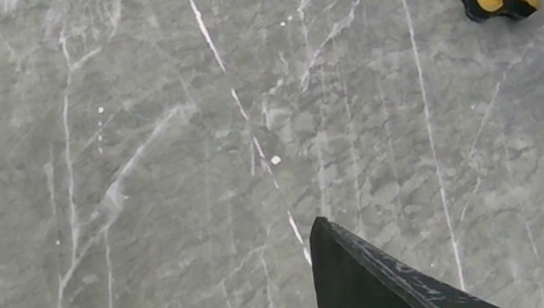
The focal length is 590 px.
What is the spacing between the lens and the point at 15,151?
342 millimetres

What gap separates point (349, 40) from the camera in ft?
1.651

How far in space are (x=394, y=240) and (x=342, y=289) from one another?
0.323 meters

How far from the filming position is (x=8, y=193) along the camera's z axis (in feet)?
1.084

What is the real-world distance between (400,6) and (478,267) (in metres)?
0.234

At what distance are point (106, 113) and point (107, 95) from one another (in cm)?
1.4

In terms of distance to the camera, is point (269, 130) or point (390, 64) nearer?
point (269, 130)

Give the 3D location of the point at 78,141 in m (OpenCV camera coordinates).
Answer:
(-0.124, -0.008, 0.363)

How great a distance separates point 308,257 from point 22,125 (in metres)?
0.207

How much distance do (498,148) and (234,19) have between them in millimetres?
245

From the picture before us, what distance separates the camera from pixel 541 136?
554 millimetres

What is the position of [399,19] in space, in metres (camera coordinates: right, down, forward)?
(0.108, -0.117, 0.539)

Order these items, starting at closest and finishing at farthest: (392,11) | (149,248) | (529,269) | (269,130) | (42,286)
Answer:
1. (42,286)
2. (149,248)
3. (269,130)
4. (529,269)
5. (392,11)

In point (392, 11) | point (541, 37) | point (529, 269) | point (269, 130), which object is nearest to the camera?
point (269, 130)

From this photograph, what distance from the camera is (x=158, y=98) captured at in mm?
402

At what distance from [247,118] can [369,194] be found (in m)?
0.106

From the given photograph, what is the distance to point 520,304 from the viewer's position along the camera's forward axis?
46.7 centimetres

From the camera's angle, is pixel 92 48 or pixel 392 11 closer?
pixel 92 48

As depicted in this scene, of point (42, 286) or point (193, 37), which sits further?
point (193, 37)

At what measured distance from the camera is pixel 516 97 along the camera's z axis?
1.842 ft

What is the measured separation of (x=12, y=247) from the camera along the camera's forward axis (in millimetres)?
319

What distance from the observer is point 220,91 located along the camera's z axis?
42.7 cm

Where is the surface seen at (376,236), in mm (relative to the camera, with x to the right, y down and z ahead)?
(72, 59, 435)
